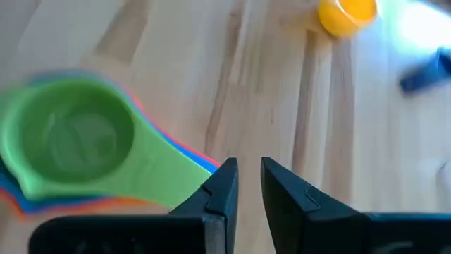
Input: If I draw an arrow from the gripper to the orange cup at (x=347, y=15), does it point right or left?
Output: right
Input: Between saying the green measuring cup at (x=72, y=120) is on the photo's right and saying it is on the photo's left, which is accurate, the first or the second?
Output: the second
Input: Sweeping your eyes across from the left edge, would the green measuring cup at (x=72, y=120) be seen before or after the midpoint?
Output: before
Input: To keep clear of the orange cup at (x=347, y=15), should the operator jog the gripper to the right or left, as seen in the camera image?
Output: left
